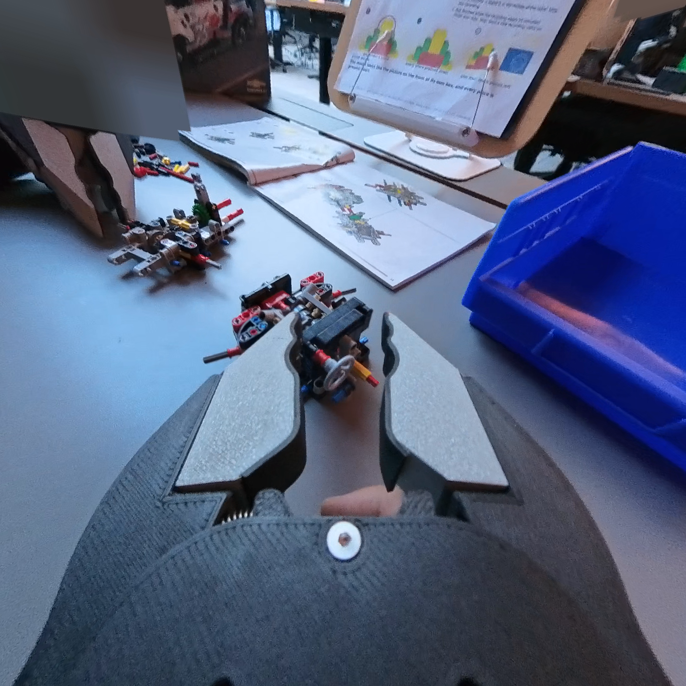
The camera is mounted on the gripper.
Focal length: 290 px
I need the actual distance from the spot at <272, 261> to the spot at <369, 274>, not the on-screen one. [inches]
3.9
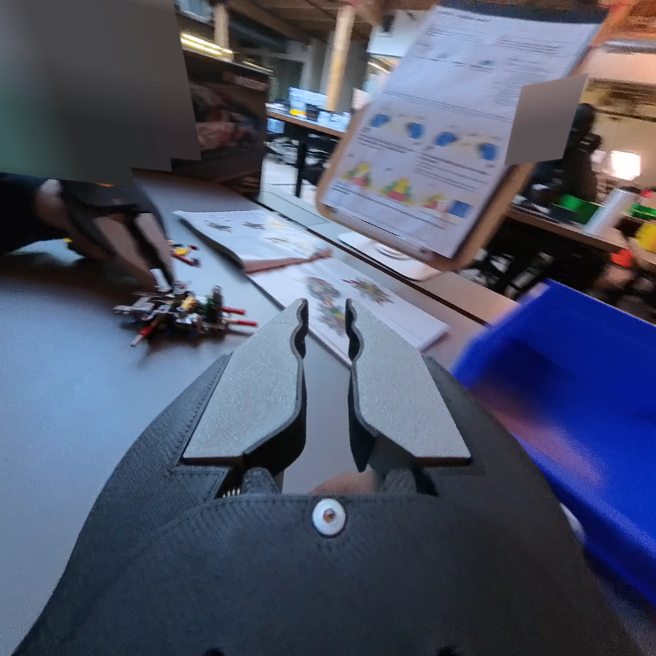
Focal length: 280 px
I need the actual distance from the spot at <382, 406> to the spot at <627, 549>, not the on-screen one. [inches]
9.3
